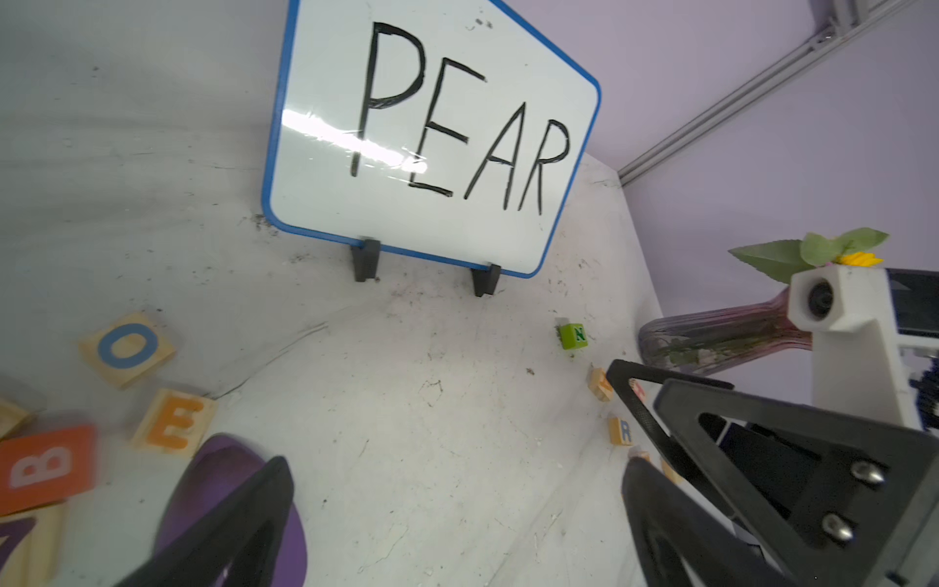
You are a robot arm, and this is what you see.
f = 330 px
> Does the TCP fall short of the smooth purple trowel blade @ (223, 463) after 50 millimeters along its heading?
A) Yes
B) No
A)
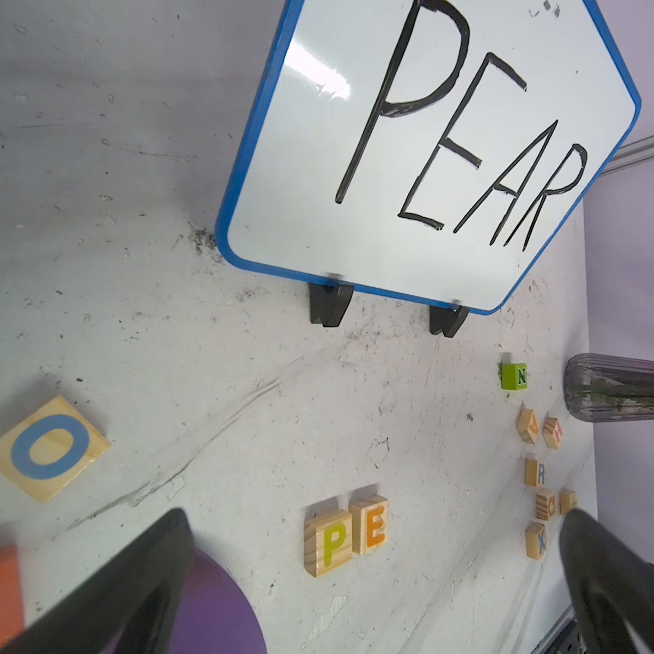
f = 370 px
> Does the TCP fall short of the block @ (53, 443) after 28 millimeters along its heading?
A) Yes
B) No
A)
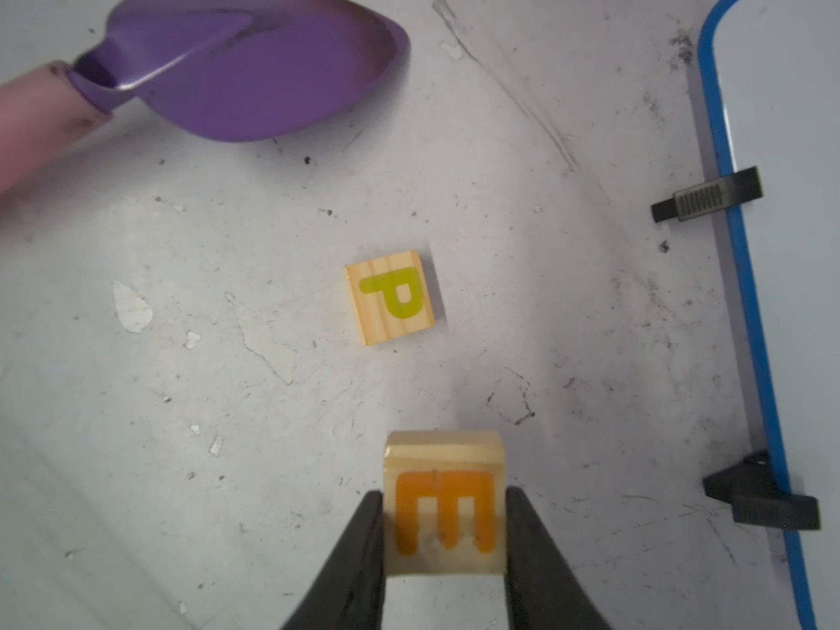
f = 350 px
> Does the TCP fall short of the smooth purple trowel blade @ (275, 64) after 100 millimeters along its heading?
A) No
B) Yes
A)
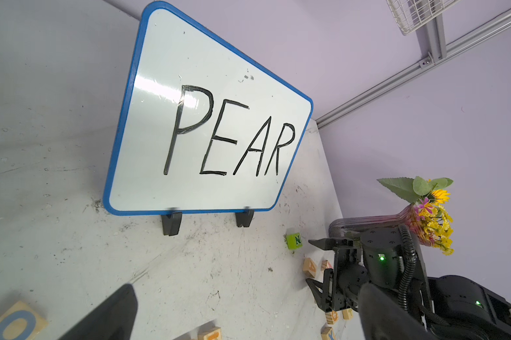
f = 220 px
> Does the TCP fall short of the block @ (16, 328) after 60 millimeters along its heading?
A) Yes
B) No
B)
